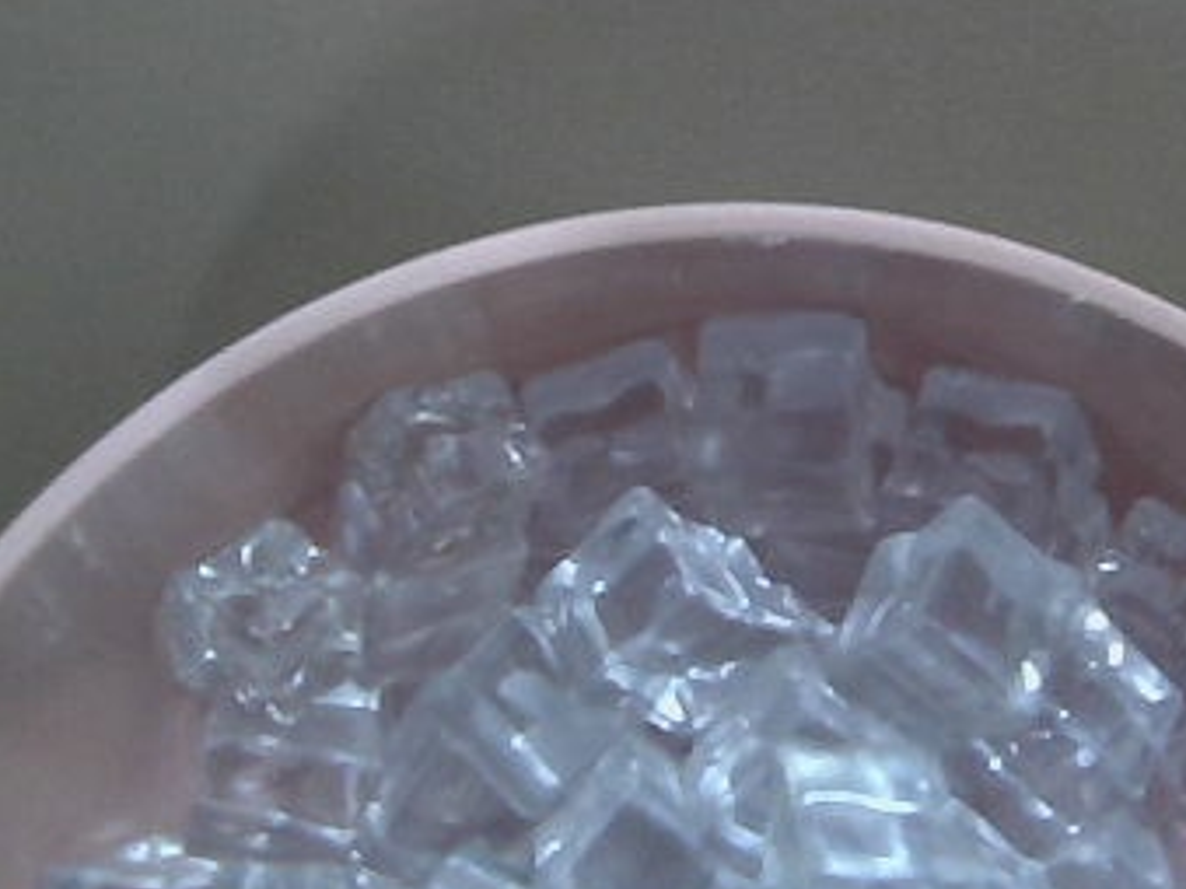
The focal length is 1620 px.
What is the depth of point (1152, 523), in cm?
21.9
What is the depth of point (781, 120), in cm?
26.2
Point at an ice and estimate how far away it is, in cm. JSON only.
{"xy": [260, 621], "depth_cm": 21.2}
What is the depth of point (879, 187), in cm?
26.3
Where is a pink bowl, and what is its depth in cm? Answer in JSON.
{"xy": [26, 736], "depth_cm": 18.9}
